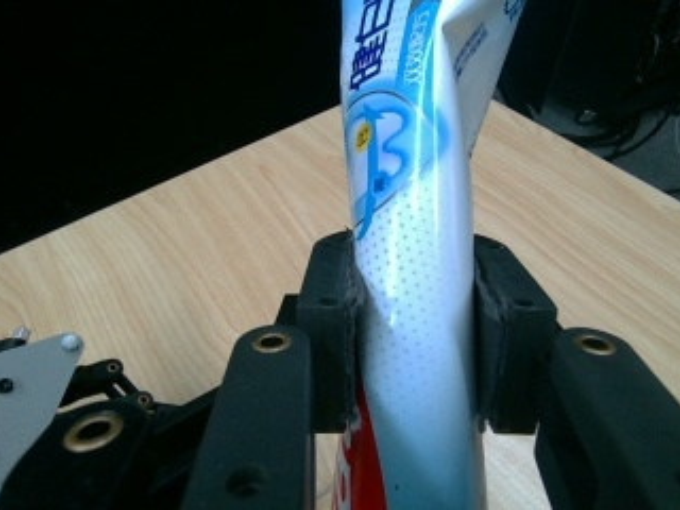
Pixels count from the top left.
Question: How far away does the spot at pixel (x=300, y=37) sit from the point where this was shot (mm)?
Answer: ~578 millimetres.

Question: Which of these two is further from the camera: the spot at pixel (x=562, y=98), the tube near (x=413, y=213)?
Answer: The spot at pixel (x=562, y=98).

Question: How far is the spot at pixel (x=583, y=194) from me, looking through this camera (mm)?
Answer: ~358 millimetres.

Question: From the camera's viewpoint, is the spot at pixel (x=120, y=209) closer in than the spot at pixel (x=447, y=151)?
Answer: No.

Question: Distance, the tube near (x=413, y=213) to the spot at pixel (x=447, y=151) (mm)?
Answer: ~13 millimetres.

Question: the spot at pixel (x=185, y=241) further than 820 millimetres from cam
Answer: No.

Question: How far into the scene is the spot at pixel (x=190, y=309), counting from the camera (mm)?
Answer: ~325 millimetres.

